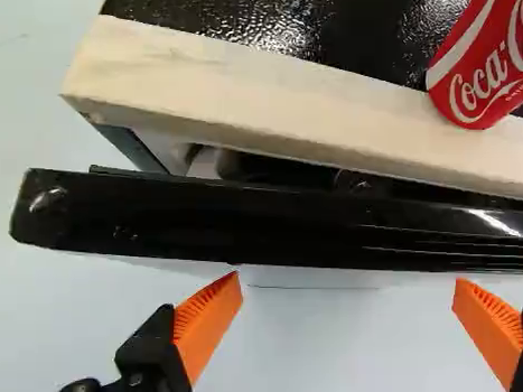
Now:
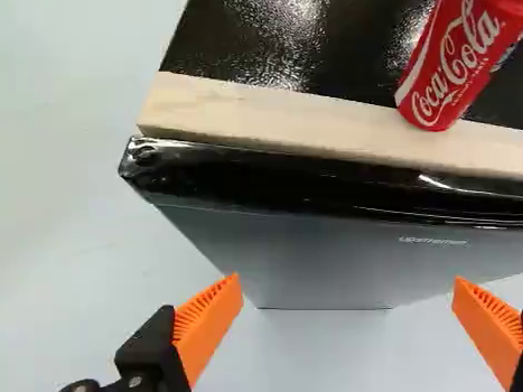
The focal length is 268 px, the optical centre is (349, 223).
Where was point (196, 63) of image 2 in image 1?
[154, 4]
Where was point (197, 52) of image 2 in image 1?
out of view
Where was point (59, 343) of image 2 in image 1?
[40, 301]
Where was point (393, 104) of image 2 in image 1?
[422, 87]
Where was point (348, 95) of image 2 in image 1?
[362, 67]
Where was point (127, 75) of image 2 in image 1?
hidden
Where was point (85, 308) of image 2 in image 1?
[66, 267]
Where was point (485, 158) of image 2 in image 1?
out of view
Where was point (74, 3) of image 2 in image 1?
out of view
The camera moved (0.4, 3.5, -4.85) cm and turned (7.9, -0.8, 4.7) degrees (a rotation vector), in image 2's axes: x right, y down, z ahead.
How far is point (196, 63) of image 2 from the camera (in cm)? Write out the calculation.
Same point in image 1: (154, 4)
Lens distortion: too large to triangulate
Depth by eye ≈ 21.7 cm
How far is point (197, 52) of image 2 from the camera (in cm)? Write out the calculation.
Same point in image 1: out of view, so can't triangulate
Depth by eye ≈ 22.2 cm
